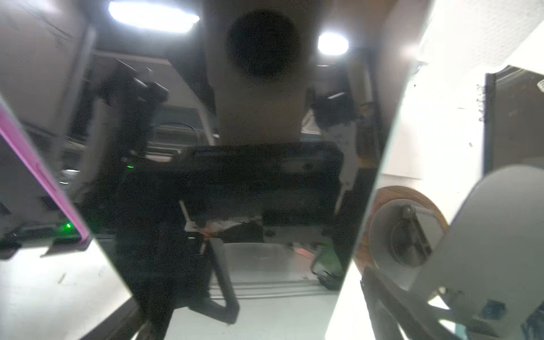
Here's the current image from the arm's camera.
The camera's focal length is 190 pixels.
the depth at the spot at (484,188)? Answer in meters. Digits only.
0.088
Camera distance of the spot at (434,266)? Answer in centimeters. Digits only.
10.5
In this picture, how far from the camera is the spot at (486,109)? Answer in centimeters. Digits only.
20.8
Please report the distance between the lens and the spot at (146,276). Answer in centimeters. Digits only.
7.9
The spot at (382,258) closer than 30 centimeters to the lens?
yes
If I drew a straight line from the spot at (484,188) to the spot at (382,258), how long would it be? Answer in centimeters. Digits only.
9.7
